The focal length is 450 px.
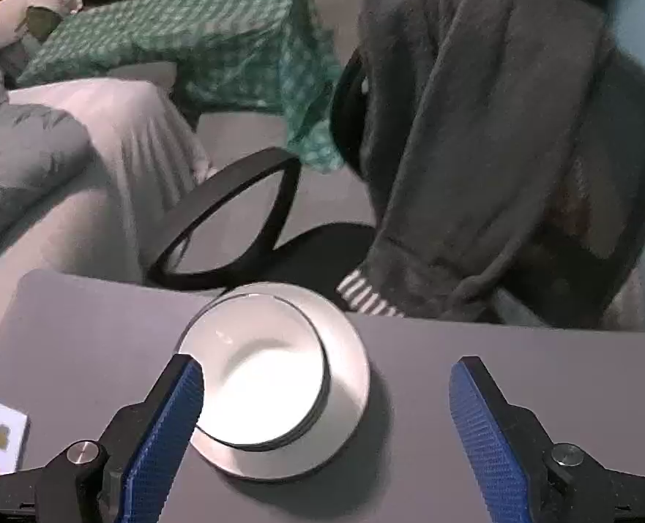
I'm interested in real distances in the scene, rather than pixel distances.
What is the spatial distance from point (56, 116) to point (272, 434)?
980 mm

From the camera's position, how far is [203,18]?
1361 mm

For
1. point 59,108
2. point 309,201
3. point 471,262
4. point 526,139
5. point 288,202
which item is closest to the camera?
point 526,139

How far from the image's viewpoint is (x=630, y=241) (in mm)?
365

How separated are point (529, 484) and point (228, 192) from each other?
0.591 m

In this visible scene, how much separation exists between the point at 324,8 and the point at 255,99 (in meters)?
0.827

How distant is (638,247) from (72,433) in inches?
23.70

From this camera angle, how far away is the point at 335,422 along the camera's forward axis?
337 millimetres

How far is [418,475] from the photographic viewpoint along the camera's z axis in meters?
0.359

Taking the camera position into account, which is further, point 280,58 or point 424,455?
point 280,58

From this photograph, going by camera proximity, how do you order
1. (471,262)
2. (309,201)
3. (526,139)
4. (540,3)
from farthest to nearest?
(309,201) > (471,262) > (526,139) > (540,3)

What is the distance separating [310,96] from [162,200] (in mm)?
621

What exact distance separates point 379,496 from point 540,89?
0.413 m

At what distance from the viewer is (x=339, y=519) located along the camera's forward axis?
34.6 cm

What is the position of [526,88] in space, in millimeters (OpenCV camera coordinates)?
(206, -174, 400)

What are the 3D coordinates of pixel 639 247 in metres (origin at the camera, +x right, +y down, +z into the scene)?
(0.305, -0.012, 0.358)

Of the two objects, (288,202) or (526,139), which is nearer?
(526,139)

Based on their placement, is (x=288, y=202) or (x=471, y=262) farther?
(x=288, y=202)

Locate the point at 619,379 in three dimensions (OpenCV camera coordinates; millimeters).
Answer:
(295, 119, 370)

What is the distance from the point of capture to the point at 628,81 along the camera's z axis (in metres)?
0.330

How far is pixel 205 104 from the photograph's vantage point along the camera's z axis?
5.168 ft

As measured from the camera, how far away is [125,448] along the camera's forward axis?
0.252 feet

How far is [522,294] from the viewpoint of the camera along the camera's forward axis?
0.581 m
